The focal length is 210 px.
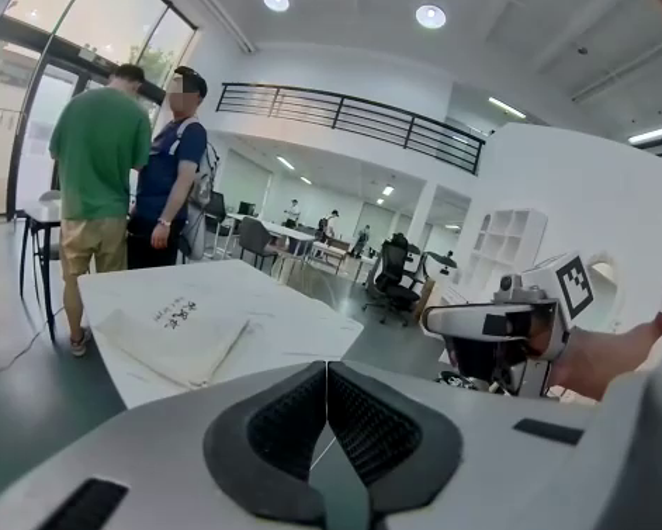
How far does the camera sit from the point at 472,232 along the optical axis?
10.926ft

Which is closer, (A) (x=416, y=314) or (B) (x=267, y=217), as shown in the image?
(A) (x=416, y=314)

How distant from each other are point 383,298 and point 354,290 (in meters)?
0.555

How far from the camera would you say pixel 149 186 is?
0.928 metres

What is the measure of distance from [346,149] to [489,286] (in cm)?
351.5

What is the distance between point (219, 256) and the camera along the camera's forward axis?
3.138 metres

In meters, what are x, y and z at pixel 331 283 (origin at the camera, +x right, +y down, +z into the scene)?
(0.001, 0.320, 3.694)

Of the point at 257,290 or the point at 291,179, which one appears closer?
the point at 257,290

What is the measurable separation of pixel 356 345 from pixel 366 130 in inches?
160.23

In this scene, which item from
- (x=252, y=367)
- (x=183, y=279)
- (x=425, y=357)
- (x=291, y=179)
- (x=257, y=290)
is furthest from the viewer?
(x=291, y=179)

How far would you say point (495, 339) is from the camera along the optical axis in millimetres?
159

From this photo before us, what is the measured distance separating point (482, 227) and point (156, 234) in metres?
3.593

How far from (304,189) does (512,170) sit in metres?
5.309

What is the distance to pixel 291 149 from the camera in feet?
15.336

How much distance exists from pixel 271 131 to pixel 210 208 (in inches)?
97.98

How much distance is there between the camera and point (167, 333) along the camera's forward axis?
1.350 feet

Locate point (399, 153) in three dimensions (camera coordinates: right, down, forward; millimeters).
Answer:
(1388, -2214, 3848)

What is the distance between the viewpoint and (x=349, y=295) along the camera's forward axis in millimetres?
3357

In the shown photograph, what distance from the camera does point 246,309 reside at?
0.641 metres

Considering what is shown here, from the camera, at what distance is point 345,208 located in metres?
6.288

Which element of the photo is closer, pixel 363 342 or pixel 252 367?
pixel 252 367

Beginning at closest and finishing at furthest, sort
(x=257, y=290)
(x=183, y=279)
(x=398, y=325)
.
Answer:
(x=183, y=279)
(x=257, y=290)
(x=398, y=325)

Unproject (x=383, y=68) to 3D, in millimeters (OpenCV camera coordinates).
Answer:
(1200, -4406, 3644)
